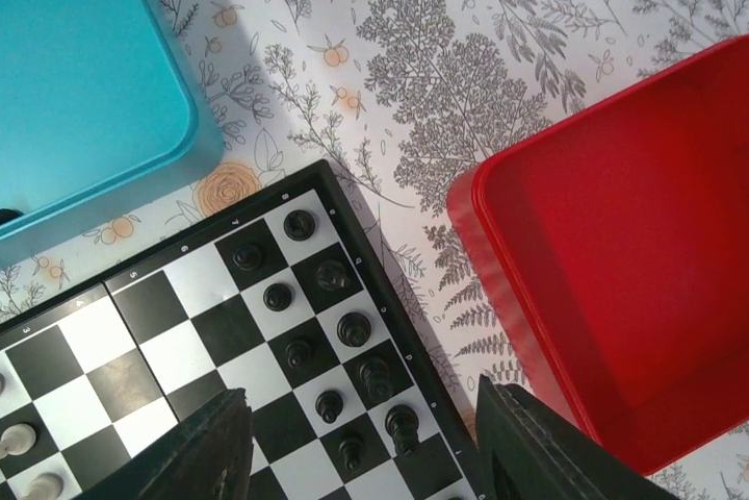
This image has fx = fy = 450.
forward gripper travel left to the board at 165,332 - 5.2 inches
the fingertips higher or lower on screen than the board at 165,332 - lower
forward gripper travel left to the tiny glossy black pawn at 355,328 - 5.3 inches
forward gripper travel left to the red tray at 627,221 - 7.8 inches
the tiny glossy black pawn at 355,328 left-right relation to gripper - left
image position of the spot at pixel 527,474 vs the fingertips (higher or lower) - lower
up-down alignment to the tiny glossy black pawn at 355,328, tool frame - down by 2.8 inches
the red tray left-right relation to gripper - right
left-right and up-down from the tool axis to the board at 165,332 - left by 4.6 inches and down by 3.0 inches
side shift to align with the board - left by 4.6 inches
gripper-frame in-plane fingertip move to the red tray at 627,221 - right by 6.3 inches and down by 1.2 inches
